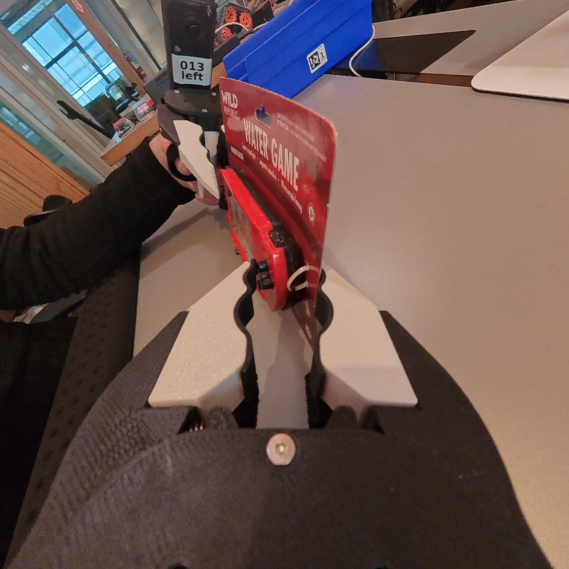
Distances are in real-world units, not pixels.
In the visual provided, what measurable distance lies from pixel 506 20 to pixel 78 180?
16.726ft

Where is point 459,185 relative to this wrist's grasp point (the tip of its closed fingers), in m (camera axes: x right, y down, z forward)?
(0.154, -0.073, 0.059)

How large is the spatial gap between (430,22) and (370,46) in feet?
0.340

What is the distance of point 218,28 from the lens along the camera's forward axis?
72.5 cm

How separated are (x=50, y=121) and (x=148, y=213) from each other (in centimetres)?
527.1

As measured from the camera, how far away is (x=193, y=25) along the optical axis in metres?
0.220

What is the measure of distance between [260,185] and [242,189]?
1.5 cm

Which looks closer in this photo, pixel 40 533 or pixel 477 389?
pixel 40 533

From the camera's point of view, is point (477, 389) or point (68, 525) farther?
point (477, 389)

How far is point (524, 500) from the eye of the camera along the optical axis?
0.106 meters

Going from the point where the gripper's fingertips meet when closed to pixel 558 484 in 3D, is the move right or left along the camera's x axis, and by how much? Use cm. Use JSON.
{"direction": "right", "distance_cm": 11.9}

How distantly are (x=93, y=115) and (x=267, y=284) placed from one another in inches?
244.65

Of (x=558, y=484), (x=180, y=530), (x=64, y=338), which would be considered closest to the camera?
(x=180, y=530)

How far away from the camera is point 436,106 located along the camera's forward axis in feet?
0.936

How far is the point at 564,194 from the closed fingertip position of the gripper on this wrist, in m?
0.203

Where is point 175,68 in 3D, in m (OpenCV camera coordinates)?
(-0.113, -0.226, 0.249)

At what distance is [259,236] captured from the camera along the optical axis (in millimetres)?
142

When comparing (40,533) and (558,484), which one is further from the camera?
(558,484)

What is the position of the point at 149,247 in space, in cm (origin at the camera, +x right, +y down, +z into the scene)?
(-24.5, -6.7, 43.4)

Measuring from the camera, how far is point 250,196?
166mm

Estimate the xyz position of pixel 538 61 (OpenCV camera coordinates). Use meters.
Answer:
(0.260, -0.228, 0.244)

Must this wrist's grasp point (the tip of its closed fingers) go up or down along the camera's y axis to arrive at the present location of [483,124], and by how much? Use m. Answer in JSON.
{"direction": "up", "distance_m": 0.144}

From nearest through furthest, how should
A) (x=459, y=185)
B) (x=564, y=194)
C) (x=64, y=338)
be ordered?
(x=564, y=194) < (x=459, y=185) < (x=64, y=338)

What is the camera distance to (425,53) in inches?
14.46

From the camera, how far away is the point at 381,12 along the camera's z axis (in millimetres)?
1914

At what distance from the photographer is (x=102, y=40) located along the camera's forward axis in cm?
345.6

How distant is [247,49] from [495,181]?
670 mm
